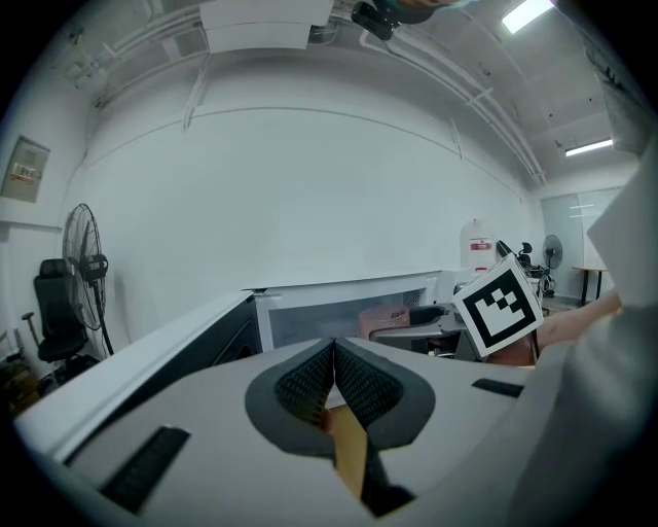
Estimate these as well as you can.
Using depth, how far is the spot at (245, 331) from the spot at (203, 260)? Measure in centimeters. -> Approx. 86.7 cm
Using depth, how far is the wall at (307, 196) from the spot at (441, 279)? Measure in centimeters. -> Approx. 80.5 cm
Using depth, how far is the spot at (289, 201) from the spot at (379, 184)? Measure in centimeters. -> Approx. 61.4 cm
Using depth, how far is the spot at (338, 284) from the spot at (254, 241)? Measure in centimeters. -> Approx. 74.0 cm
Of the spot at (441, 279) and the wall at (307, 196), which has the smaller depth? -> The spot at (441, 279)
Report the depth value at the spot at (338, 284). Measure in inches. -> Approx. 8.1 in
